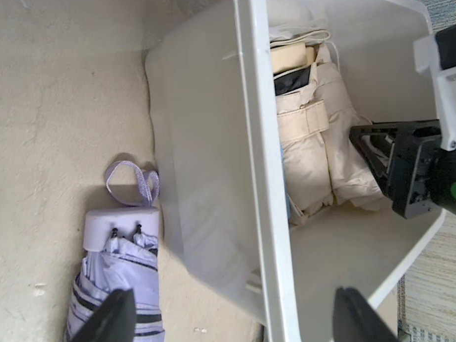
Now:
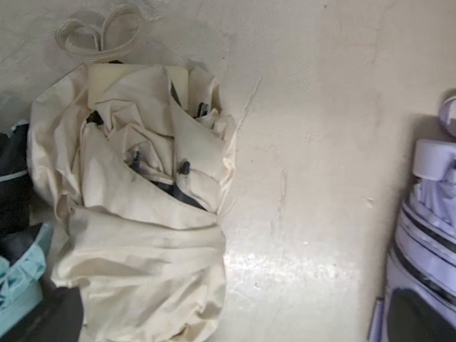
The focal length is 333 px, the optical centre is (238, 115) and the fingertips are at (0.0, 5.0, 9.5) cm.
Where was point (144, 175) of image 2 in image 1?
out of view
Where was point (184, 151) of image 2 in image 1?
out of view
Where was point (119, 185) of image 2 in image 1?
out of view
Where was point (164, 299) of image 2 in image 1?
out of view
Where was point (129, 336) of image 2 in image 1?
out of view
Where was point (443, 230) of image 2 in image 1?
[103, 301]
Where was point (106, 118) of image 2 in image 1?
out of view
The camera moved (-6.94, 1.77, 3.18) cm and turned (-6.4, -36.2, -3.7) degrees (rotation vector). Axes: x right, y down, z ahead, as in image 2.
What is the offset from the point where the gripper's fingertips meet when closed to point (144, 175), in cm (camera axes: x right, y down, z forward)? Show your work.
In image 1: out of view, so can't triangulate
Depth ≈ 15.0 cm
Right of the camera ≈ -4.2 cm
Down from the camera ≈ 2.5 cm
From the fingertips = (right, down, depth) − fingertips = (-4.2, 2.5, 15.0) − (0.0, 5.0, 9.5) = (-4.2, -2.5, 5.5) cm
Between the fingers? no
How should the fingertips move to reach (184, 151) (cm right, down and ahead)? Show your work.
In image 1: out of view, so can't triangulate
Depth ≈ 15.3 cm
Right of the camera ≈ -2.4 cm
Down from the camera ≈ 1.5 cm
From the fingertips = (right, down, depth) − fingertips = (-2.4, 1.5, 15.3) − (0.0, 5.0, 9.5) = (-2.4, -3.5, 5.8) cm
Between the fingers? no
